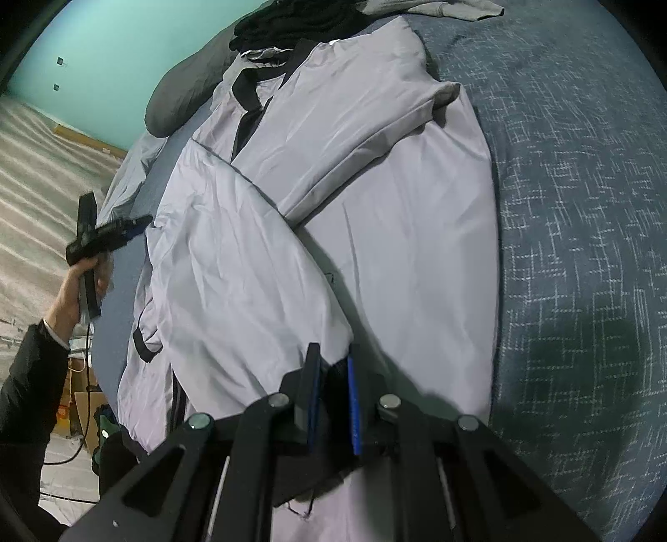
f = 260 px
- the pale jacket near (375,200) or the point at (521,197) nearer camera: the point at (521,197)
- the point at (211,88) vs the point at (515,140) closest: the point at (515,140)
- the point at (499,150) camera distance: 11 centimetres
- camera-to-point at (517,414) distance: 8 centimetres
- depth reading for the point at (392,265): 12 centimetres
